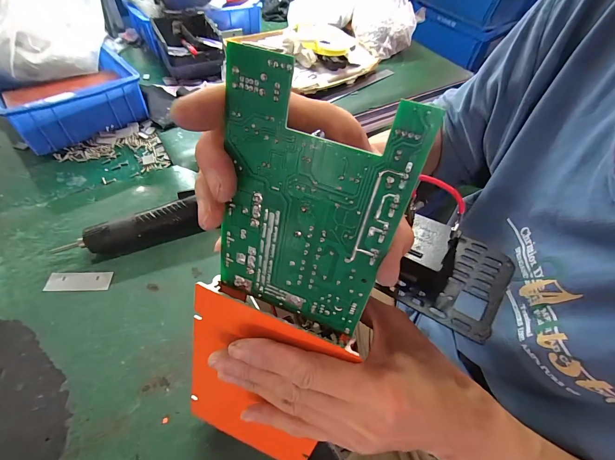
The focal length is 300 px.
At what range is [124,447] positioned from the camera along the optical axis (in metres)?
0.266

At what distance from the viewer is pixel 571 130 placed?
231 millimetres

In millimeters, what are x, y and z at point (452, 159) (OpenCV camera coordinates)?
(174, -85, 360)

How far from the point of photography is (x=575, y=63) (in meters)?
0.221

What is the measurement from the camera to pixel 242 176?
148mm

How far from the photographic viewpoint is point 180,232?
0.399m

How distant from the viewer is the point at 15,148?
0.474 metres

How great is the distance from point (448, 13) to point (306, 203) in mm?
2074

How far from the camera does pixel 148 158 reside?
0.492 m

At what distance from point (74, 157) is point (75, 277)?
23.2 cm

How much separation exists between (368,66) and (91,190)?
620mm

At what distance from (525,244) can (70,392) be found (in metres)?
0.452

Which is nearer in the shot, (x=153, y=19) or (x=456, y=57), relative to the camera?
(x=153, y=19)

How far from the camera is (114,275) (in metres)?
0.365

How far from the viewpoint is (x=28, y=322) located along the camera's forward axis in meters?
0.322

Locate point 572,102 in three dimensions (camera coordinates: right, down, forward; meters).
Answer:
(0.203, -0.098, 0.230)

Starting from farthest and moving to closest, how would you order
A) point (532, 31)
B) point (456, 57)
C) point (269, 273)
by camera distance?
point (456, 57) → point (532, 31) → point (269, 273)

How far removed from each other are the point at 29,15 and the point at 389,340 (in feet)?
2.436

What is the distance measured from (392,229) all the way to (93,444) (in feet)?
1.058

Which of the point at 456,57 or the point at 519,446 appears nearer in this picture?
the point at 519,446

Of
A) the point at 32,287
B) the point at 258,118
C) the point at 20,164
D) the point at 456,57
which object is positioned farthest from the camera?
the point at 456,57

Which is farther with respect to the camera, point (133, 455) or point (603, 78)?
point (133, 455)

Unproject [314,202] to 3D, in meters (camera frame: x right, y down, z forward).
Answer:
(0.003, -0.013, 0.141)
